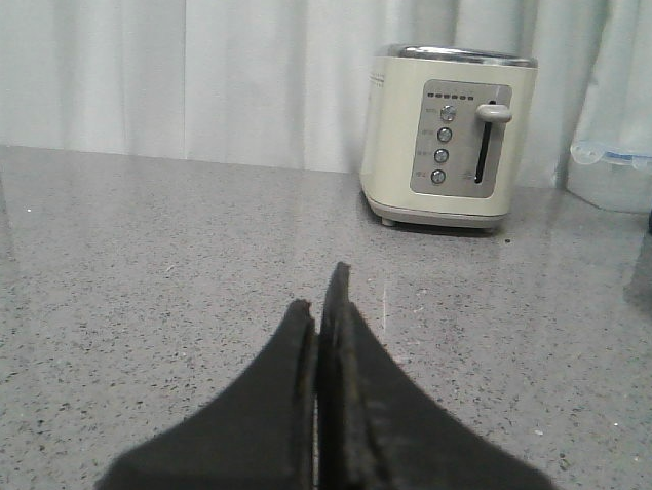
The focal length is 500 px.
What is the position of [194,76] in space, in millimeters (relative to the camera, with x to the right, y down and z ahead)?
(-188, -241, 716)

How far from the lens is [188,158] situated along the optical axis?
2.500 ft

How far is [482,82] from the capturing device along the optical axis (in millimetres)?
458

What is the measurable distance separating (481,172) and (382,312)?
21.3 centimetres

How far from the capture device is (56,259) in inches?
15.68

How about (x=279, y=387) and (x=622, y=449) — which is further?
(x=622, y=449)

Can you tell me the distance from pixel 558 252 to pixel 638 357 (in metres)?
0.187

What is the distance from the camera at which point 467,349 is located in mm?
317

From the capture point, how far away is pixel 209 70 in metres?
0.712

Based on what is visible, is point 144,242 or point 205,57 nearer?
point 144,242

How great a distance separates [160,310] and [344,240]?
201 millimetres

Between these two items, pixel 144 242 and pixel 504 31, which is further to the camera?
pixel 504 31

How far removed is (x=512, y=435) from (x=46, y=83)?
2.469 feet

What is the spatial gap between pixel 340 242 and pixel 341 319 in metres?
0.367

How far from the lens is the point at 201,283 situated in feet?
1.239

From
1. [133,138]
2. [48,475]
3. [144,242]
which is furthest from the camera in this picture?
[133,138]

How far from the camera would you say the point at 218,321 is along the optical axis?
0.327 meters

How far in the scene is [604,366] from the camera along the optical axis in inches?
12.22

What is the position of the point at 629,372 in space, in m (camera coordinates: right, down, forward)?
(0.181, 0.076, 0.306)

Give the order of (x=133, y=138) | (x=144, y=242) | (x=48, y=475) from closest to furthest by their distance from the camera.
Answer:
1. (x=48, y=475)
2. (x=144, y=242)
3. (x=133, y=138)

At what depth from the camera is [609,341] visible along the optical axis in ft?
1.111

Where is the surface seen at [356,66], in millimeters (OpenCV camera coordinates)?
(44, -256, 711)

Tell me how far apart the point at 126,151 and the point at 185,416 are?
0.607 metres
